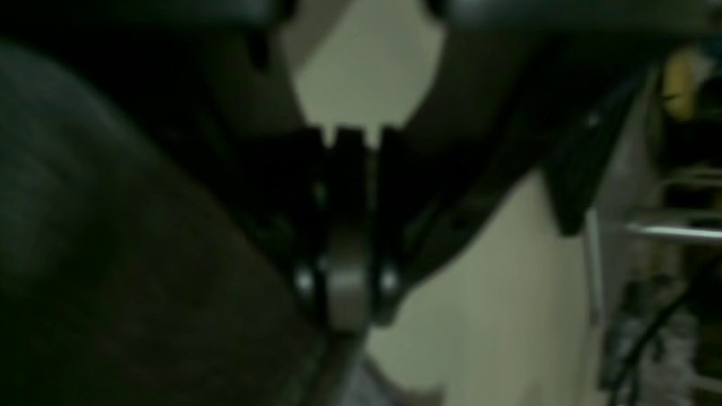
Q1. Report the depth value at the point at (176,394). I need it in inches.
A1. 6.7 in

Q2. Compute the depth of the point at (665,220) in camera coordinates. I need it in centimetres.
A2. 68.6 cm

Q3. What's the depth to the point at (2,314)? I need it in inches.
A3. 5.2 in

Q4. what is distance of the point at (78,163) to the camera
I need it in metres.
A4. 0.145 m

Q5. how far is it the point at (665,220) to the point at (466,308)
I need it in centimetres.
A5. 48.7 cm

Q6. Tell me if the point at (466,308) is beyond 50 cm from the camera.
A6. no

